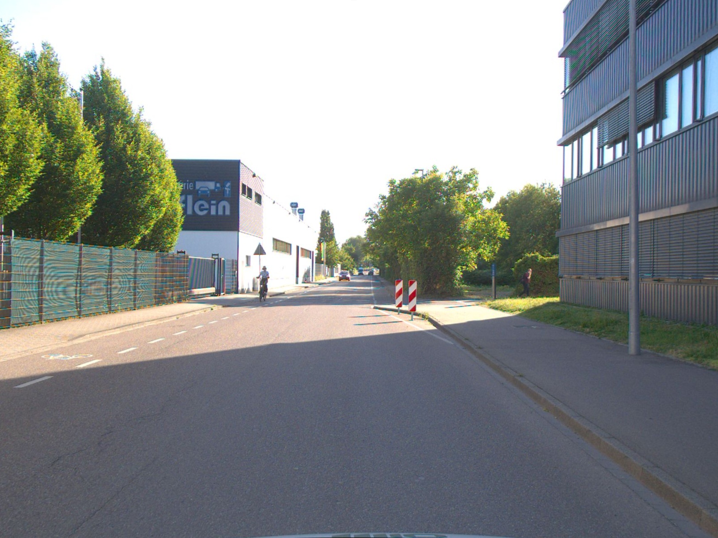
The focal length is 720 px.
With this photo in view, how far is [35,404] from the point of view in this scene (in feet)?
28.1

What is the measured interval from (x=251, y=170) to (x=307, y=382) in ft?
137

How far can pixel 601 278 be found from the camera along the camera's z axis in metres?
23.7

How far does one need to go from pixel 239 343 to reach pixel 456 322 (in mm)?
8467

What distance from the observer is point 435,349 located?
15127 millimetres

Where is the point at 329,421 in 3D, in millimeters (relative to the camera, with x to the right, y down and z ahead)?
(-309, 1524, 7590)

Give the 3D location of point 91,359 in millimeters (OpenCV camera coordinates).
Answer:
(-4756, 1537, 12850)

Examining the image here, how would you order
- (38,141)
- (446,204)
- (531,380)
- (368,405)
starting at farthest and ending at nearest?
(446,204), (38,141), (531,380), (368,405)

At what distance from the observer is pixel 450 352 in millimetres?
14642

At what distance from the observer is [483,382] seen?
10616mm

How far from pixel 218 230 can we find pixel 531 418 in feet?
132

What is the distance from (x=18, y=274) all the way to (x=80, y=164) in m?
4.40

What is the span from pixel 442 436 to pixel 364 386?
3.03m

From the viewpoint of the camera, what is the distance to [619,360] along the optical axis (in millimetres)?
12191

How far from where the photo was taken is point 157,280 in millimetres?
28737

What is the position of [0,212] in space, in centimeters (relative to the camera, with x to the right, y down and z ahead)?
(-814, -122, 1633)

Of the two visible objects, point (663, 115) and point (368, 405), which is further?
point (663, 115)

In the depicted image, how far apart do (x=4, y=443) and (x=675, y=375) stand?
8.60 m

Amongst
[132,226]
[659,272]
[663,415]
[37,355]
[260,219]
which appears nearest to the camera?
[663,415]

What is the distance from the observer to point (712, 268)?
16.1 meters

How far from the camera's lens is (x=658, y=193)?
63.6 ft

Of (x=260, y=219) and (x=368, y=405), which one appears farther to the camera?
(x=260, y=219)

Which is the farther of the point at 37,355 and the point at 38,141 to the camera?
the point at 38,141
